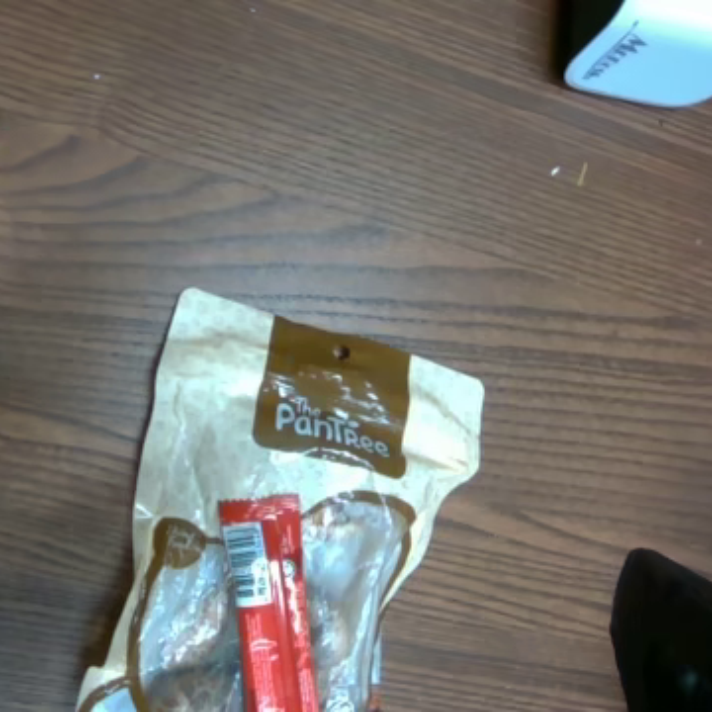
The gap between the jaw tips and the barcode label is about 17.3 cm.
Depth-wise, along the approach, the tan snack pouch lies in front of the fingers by 16.7 cm.
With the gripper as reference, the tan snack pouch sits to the right.
